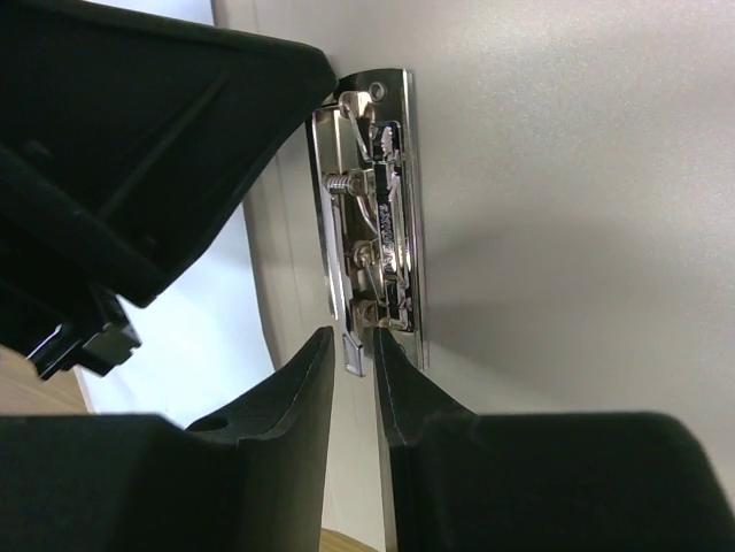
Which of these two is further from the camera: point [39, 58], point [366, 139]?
Point [366, 139] is farther.
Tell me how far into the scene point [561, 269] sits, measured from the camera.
It's roughly 0.124 m from the lens.
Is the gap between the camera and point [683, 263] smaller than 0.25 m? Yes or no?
yes
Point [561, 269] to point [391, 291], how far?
Roughly 0.053 m.
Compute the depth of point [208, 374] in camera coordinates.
Roughly 0.234 m.
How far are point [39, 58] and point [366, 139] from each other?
Looks like 0.081 m.
